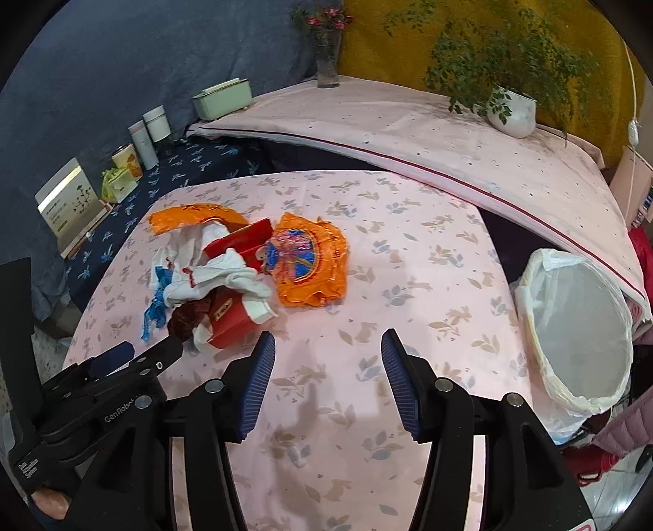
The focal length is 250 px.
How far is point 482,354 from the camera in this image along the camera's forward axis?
0.700ft

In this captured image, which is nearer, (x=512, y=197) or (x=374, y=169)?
(x=512, y=197)

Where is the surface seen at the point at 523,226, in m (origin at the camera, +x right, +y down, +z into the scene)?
(0.317, -0.079, 0.316)

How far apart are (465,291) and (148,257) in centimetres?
48.8

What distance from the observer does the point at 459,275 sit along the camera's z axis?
0.274 meters

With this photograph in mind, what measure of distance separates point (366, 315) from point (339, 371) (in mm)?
65

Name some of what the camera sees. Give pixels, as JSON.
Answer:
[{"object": "lined bin", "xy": [571, 327]}]

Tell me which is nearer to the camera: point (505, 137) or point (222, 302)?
point (222, 302)

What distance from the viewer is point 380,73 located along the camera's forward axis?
854mm

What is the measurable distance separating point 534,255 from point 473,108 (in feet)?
1.592

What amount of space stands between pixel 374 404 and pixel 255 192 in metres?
0.375

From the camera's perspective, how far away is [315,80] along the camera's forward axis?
96.0 centimetres

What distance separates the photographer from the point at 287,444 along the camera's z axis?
0.607 ft

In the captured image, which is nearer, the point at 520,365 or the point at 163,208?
the point at 520,365

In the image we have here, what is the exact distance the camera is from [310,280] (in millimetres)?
275

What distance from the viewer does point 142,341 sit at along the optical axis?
260 mm

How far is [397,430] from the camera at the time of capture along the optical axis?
18.4cm

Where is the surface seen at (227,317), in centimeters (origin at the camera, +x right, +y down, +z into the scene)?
(-9.5, 4.1, 22.4)
